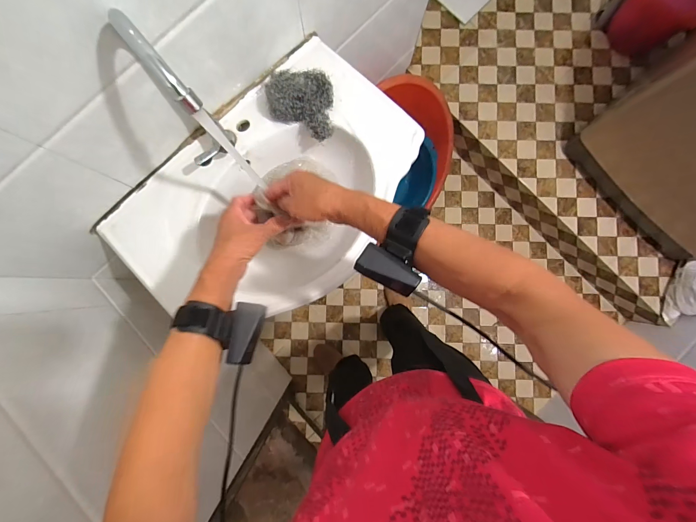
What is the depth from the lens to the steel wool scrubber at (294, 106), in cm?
58.7
